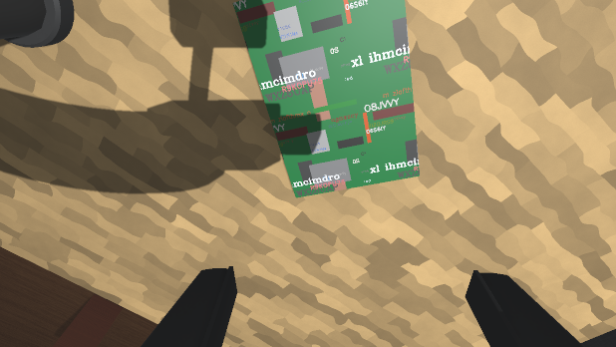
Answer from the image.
Which is nearest the camera out of point <43, 82> and point <511, 275>? point <43, 82>
depth of the book located at <335, 86>
I need it in millimeters. 296 millimetres
From where the camera stands, is point <286, 38> or point <329, 240> closer? point <286, 38>
Going by depth from the camera, is point <325, 308> the nearer one relative to point <517, 195>? Yes or no? no
what's the real distance point <329, 240> to the book located at <335, 86>
I need it in millimeters. 216 millimetres
How far is point <96, 29> from me, looking through this camera in millimeters? 300 millimetres
